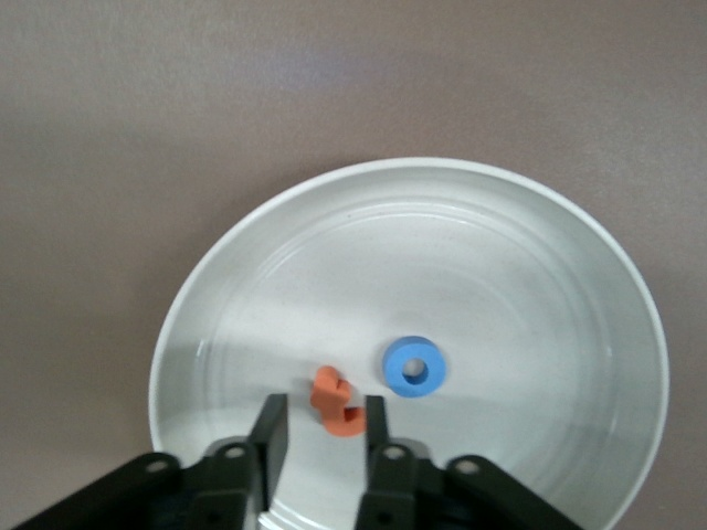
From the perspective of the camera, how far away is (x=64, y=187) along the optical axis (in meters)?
0.17

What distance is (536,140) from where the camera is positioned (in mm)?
165

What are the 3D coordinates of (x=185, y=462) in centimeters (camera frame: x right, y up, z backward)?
(-6.9, -7.9, -17.2)

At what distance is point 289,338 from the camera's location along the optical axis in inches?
6.94

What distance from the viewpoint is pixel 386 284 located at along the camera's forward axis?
0.564ft

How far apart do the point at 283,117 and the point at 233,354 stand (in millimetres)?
96

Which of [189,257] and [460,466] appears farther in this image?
[189,257]

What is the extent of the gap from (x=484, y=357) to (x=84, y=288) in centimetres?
16.9

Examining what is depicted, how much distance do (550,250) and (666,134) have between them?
0.218 feet

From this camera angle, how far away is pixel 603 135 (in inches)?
6.50

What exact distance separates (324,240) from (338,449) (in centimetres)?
9.5

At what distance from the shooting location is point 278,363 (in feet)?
0.59

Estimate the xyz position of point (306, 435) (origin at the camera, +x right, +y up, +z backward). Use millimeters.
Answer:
(-22, -74, -187)

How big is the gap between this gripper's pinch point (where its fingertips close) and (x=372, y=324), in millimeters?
42

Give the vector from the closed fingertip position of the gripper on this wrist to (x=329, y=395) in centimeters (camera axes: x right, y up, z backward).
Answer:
(0.0, 0.6, -1.3)

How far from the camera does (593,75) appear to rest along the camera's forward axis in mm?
160

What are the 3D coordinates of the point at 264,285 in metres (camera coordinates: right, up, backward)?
(-0.036, -0.007, -0.169)

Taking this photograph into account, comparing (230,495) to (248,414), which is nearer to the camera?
(230,495)

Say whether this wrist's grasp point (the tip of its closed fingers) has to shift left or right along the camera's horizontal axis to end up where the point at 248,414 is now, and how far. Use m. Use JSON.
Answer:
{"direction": "left", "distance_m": 0.036}

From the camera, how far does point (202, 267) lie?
147 millimetres

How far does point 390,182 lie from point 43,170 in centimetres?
13.4

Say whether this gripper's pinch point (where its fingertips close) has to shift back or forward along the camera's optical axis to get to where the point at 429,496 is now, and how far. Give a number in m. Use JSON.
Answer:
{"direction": "back", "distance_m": 0.057}

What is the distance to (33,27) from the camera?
0.15m

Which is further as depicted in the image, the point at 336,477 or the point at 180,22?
the point at 336,477

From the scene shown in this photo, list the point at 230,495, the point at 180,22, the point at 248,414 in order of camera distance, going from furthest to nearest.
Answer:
1. the point at 248,414
2. the point at 180,22
3. the point at 230,495

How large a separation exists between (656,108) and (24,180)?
0.25 m

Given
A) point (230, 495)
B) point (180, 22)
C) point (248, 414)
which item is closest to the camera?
point (230, 495)
